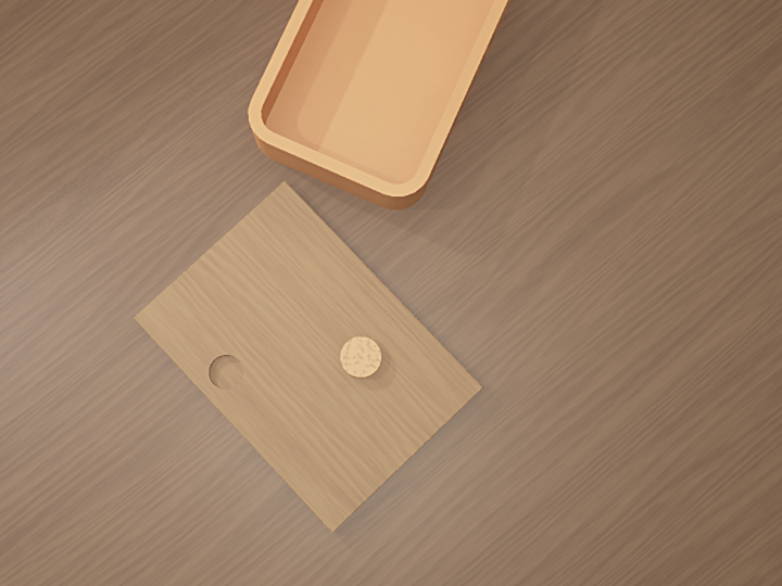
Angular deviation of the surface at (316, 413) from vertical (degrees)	90
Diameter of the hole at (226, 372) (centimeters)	2.3
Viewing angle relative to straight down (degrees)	8
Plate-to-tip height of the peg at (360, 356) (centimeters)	0.9
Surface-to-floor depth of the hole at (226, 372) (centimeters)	0.5
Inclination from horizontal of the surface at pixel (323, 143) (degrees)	0
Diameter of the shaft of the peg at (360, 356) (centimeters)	2.7
